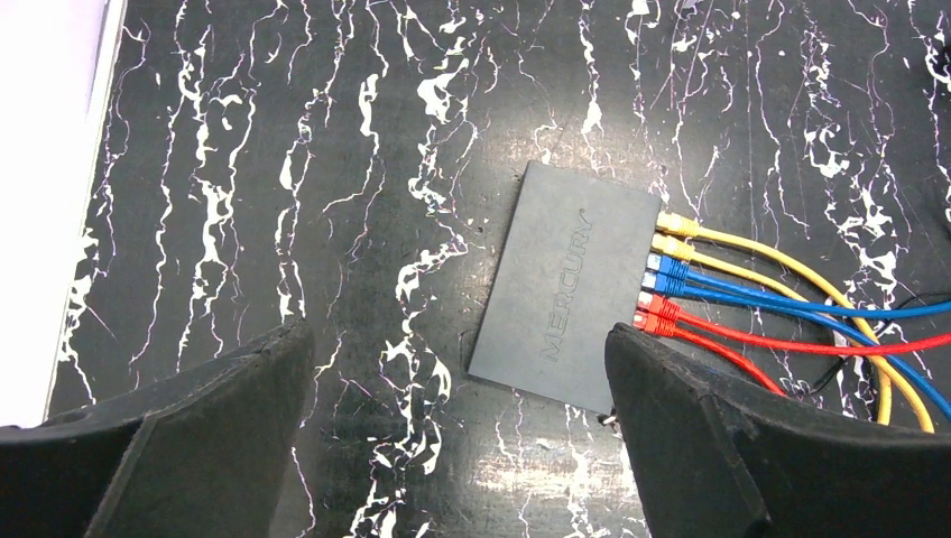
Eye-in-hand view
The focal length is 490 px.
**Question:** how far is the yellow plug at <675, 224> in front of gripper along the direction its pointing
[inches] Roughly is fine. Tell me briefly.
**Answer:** 7 inches along the approach axis.

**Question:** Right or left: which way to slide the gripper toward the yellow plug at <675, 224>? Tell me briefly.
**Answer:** My answer: right.

